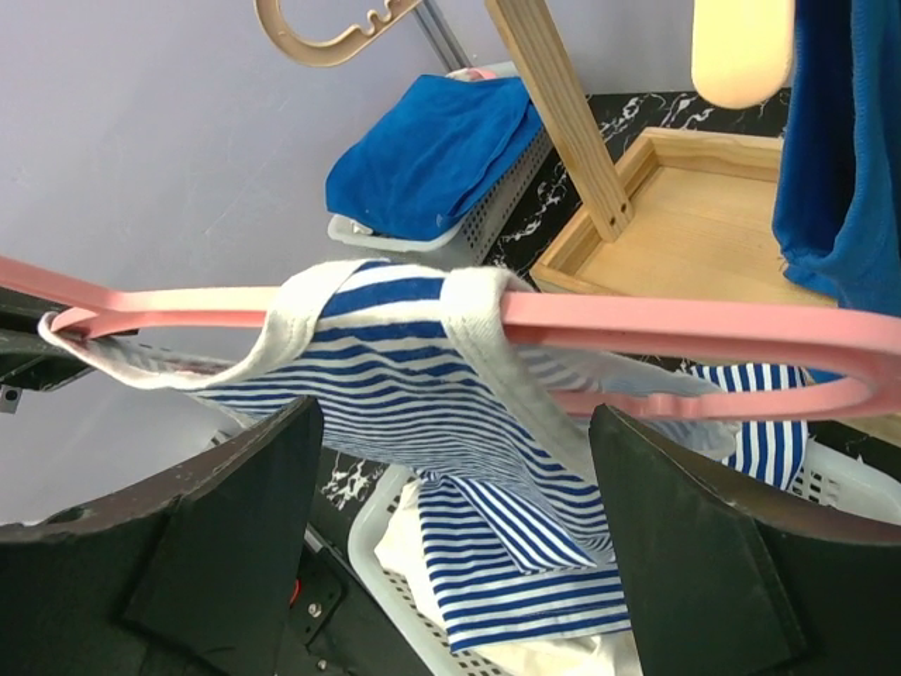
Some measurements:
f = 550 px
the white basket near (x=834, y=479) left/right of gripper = right
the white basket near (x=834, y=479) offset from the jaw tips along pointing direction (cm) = 6.7
